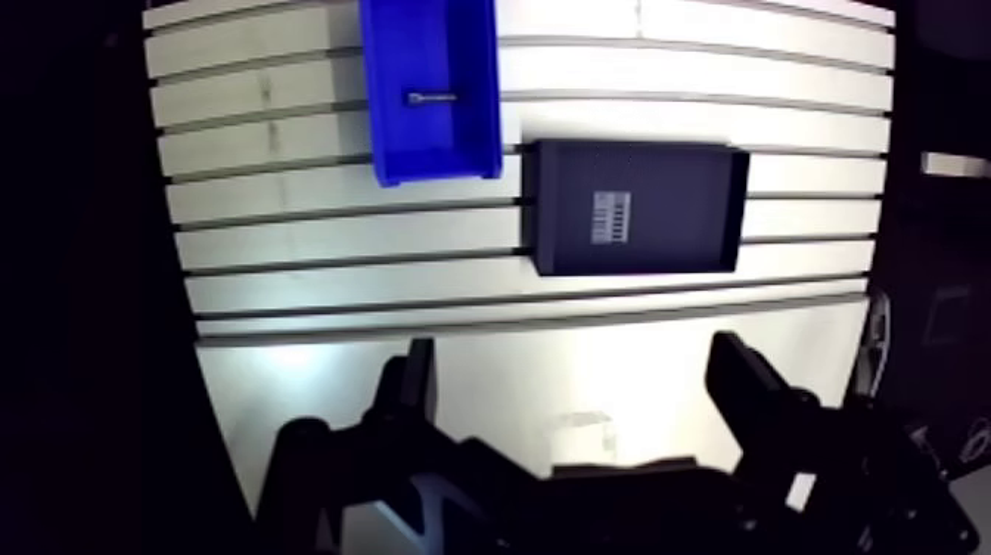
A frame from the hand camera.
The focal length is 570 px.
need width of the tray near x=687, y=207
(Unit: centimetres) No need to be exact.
About 13cm
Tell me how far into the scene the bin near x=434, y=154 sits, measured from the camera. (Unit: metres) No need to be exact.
About 0.50m
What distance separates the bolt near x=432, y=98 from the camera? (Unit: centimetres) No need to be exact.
About 47cm
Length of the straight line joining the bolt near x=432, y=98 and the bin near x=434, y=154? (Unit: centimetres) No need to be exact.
About 5cm
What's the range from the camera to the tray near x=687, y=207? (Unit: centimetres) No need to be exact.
About 53cm
